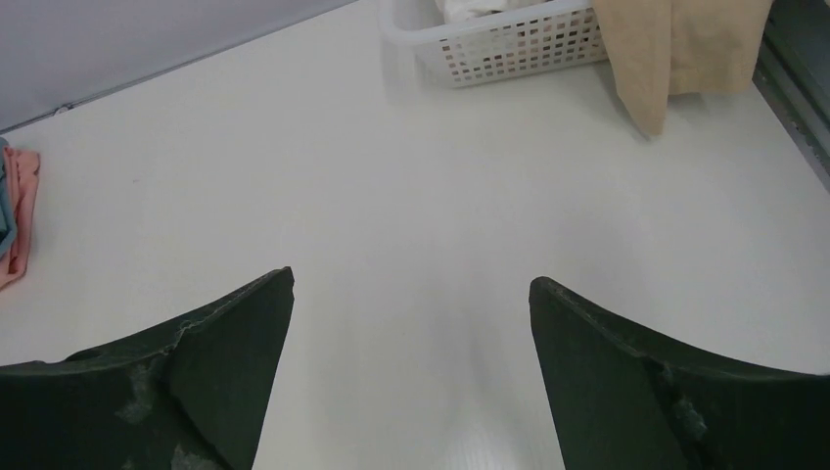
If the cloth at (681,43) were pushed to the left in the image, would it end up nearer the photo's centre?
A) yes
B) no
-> A)
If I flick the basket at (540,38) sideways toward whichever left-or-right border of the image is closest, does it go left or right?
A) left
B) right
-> B)
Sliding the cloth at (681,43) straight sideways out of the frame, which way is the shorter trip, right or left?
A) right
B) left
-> A)
